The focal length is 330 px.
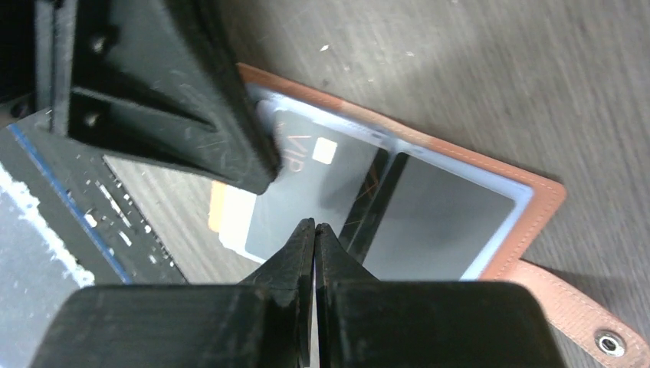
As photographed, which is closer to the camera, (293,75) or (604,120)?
(604,120)

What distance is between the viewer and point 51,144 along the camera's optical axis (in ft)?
0.766

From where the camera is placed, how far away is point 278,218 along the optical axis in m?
0.168

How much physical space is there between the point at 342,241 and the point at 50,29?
0.135 m

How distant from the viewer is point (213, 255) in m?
0.226

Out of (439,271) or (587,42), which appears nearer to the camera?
(587,42)

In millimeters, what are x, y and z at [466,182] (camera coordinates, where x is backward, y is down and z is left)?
(-138, -3, -61)

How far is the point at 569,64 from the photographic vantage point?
11.8 cm

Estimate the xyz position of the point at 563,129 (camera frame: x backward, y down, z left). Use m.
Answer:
(-0.127, -0.023, -0.094)

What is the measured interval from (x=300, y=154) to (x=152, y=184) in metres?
0.123

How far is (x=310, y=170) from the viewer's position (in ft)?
0.499

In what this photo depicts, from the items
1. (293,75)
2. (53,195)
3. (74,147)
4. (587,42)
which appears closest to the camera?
(587,42)

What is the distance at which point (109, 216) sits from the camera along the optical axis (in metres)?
0.247

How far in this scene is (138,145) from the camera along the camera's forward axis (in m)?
0.133

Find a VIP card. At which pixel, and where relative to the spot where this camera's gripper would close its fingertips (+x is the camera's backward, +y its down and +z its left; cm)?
(321, 184), offset (-0.4, -2.0, -0.3)

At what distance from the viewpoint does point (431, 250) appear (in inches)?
6.09

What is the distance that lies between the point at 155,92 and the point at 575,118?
0.517 ft

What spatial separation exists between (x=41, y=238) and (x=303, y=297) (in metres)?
0.325
